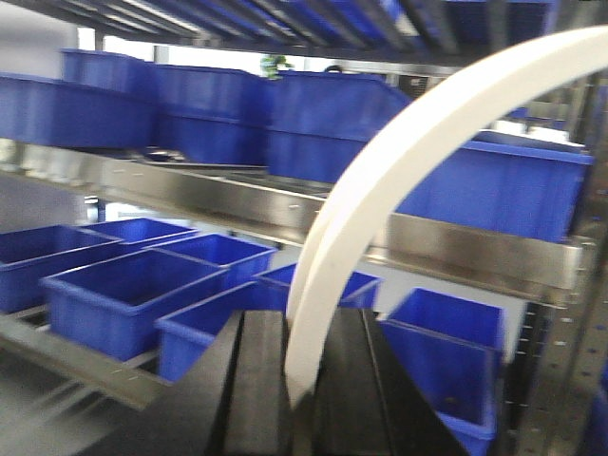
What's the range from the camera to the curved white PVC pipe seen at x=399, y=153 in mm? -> 85 mm
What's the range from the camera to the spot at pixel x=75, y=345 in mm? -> 1384 mm
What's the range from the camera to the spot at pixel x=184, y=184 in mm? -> 992 mm
